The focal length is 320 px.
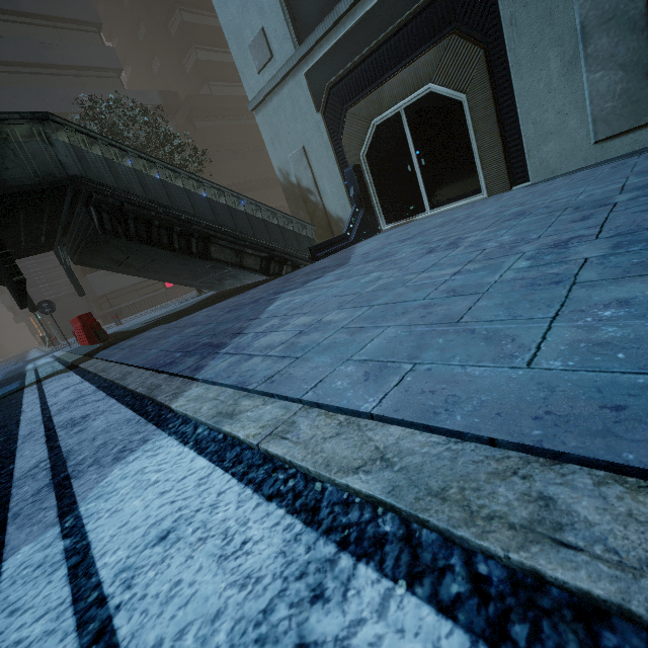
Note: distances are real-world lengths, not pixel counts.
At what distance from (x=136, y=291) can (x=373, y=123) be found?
20.8 metres

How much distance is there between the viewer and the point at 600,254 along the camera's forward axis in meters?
1.83

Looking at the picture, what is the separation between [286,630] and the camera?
65 cm

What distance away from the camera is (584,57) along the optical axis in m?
6.50

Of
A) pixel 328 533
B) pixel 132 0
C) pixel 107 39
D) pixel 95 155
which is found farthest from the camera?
pixel 107 39

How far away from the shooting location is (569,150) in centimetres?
728

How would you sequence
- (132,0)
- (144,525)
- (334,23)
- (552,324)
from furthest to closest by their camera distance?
(132,0), (334,23), (552,324), (144,525)

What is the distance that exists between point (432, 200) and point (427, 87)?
288 centimetres

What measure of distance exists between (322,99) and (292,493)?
12.6 metres

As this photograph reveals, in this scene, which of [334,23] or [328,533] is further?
[334,23]

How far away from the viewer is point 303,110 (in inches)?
450

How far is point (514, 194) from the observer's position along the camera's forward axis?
6809mm

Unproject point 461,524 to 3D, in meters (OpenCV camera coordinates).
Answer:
(0.30, 0.43, 0.70)

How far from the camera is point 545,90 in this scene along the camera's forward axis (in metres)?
7.12

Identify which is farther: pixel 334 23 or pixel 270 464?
pixel 334 23

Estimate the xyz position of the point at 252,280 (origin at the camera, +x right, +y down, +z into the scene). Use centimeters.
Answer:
(-222, -134, 1008)

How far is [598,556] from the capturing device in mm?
569

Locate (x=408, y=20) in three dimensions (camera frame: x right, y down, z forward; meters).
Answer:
(2.16, -7.75, 8.28)

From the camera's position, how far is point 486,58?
756 centimetres

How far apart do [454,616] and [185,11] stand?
4166 centimetres

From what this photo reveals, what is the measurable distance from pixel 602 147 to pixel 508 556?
9.41 meters

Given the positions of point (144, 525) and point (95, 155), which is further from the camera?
point (95, 155)

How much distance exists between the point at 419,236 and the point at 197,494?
5.60 m
